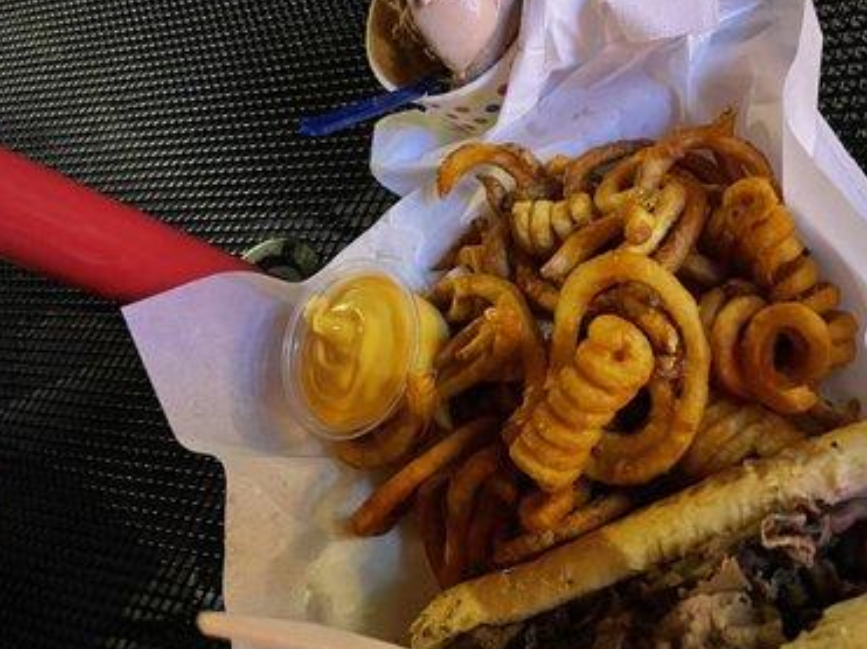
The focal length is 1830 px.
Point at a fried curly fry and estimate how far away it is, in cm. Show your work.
Position in the image: (695, 374)
Edges: (618, 250), (657, 475)
Size in the image = sqrt((657 - 618)**2 + (475 - 250)**2) = 228 px
Physical size ~ 6.9 cm
Depth = focal length * physical size / size in the image = 1830 * 6.9 / 228 = 55.4 cm
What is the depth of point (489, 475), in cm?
58.0
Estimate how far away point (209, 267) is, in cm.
62.4
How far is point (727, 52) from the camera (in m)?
0.622
